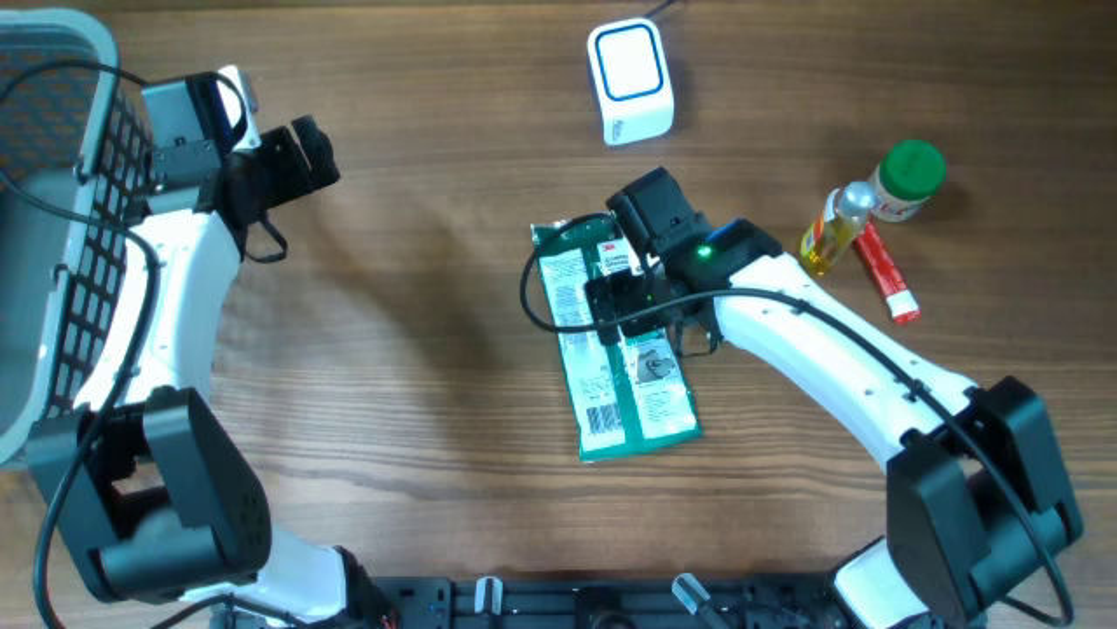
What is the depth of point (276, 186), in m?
0.741
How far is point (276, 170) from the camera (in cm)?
74.5
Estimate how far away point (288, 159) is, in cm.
75.0
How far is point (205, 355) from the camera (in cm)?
51.3
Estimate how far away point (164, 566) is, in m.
0.451
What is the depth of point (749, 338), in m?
0.565
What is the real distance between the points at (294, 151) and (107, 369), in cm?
34.0
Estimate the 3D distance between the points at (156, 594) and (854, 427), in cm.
43.2
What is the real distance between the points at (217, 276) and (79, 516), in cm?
18.6
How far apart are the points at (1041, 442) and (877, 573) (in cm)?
20.1
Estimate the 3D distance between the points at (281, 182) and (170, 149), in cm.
14.0
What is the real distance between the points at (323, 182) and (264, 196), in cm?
7.9
